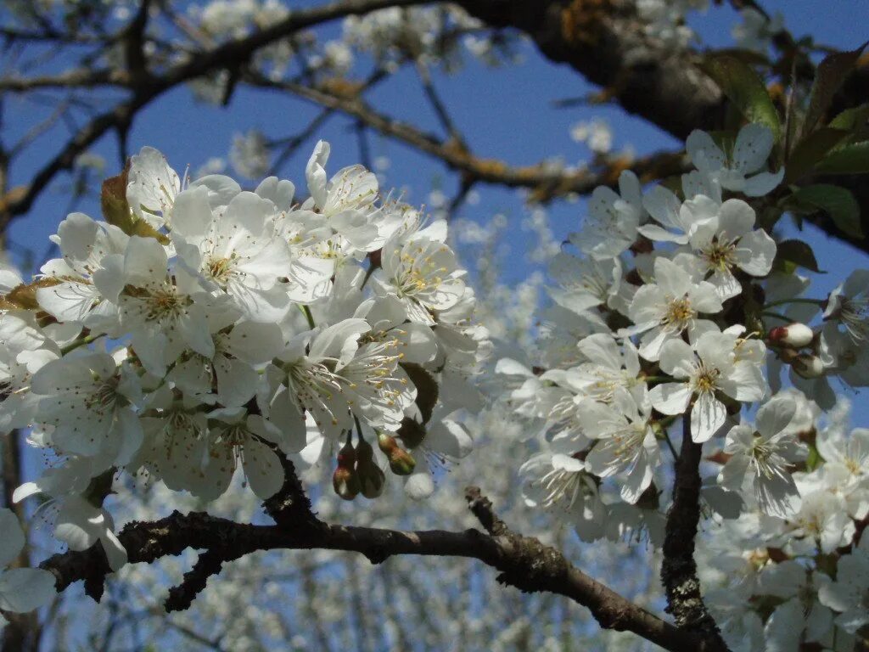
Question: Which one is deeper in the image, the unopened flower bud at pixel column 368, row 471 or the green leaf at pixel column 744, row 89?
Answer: green leaf

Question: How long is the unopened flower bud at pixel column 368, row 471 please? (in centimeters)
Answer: 1.3

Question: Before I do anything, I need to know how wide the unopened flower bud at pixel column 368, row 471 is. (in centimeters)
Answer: 0.6

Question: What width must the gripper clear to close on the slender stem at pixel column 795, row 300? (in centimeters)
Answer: 0.1

